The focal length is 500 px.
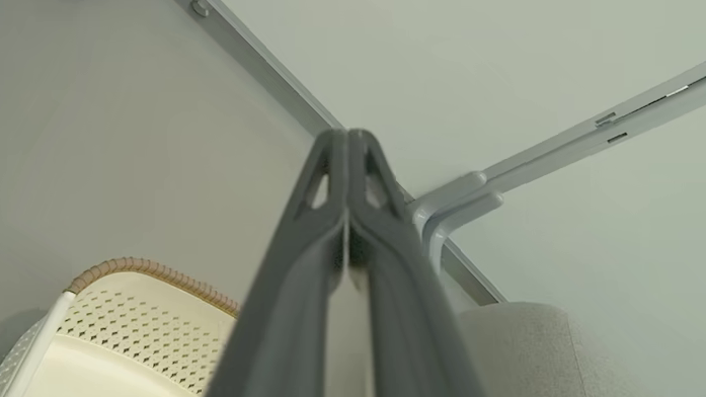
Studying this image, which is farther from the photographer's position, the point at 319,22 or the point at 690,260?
the point at 690,260

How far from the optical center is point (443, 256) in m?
1.177

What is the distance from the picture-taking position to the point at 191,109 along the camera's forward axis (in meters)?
0.761

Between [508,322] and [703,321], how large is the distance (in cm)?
78.6

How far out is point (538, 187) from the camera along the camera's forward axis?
100.9cm

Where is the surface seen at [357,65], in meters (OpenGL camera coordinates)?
(0.010, 0.236, -0.855)

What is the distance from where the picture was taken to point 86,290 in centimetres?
42.7

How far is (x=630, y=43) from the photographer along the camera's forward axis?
2.556ft

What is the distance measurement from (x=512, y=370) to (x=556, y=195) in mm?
446

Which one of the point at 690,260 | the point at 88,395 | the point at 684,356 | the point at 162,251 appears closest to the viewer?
the point at 88,395

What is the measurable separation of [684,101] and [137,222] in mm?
887

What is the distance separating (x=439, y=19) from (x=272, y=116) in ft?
1.151

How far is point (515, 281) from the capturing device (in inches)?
47.66

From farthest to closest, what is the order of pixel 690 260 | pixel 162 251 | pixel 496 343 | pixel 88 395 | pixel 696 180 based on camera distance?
pixel 690 260 > pixel 696 180 > pixel 496 343 > pixel 162 251 > pixel 88 395

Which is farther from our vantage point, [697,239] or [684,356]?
[684,356]

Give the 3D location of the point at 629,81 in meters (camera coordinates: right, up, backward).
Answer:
(0.469, 0.198, -0.829)

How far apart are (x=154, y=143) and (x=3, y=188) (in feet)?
0.685

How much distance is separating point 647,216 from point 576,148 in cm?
23.5

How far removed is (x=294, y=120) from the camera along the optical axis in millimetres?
968

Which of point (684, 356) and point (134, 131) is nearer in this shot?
point (134, 131)

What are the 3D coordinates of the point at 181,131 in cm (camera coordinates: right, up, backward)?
(-25.6, 10.1, -72.7)

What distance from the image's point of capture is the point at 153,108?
27.62 inches

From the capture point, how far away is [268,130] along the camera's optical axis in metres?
0.894
